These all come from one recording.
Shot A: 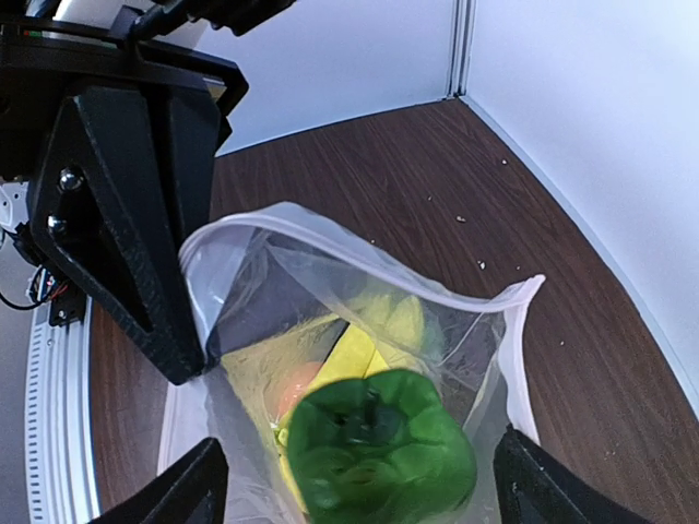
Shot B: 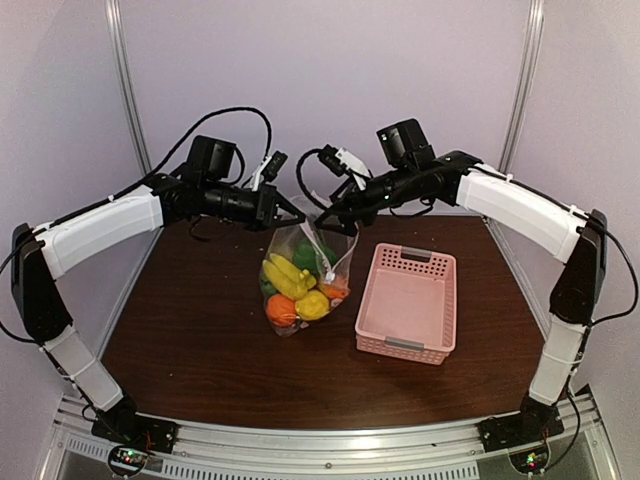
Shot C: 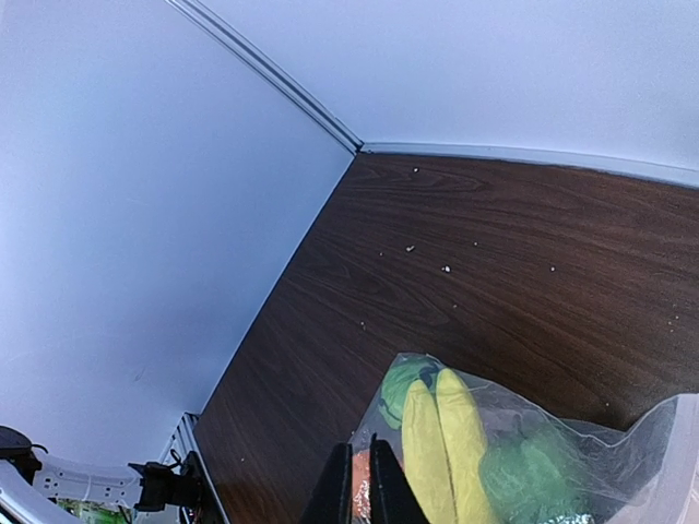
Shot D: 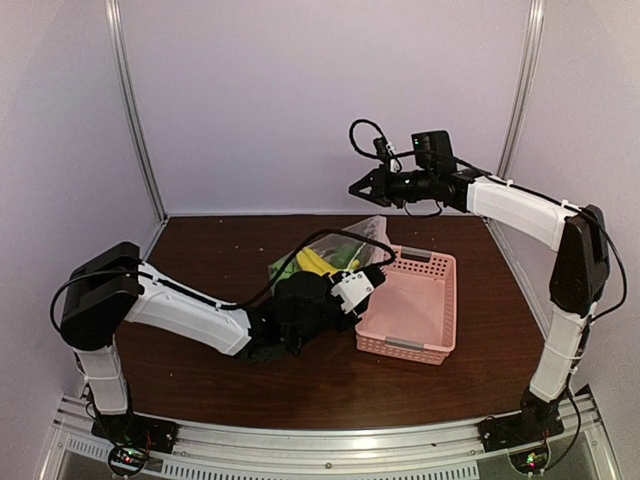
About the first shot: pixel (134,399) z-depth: 361 mm
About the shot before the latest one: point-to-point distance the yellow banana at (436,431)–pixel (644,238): 275 mm
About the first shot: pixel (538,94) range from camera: 495 mm
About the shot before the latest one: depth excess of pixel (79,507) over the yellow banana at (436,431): 367 mm
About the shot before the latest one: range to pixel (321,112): 730 mm
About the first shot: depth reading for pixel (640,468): 277 mm
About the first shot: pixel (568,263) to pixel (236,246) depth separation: 348 mm
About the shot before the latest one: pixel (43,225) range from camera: 496 mm
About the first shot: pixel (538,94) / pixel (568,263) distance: 272 mm
